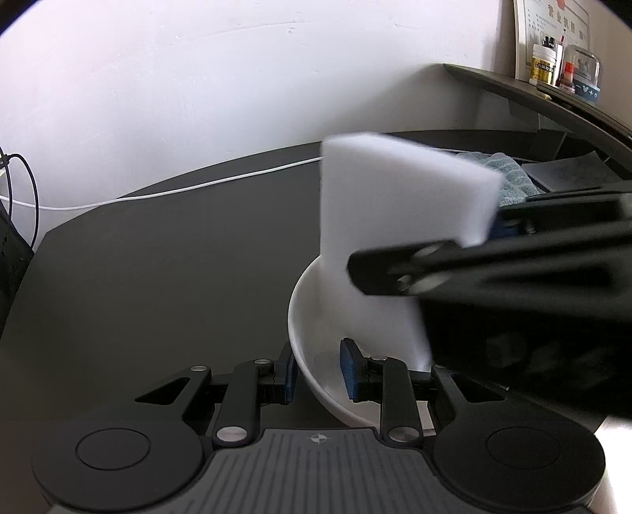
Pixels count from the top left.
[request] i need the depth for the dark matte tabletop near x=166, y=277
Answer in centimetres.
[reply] 23.4 cm
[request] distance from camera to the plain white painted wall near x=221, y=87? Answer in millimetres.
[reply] 320 mm
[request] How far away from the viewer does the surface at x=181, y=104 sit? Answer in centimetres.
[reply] 31.6 cm
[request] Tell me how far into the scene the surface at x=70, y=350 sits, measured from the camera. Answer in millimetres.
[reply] 177 mm
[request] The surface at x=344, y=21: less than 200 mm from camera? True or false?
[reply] False
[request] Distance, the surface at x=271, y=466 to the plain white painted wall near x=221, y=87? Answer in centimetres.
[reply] 40.6 cm
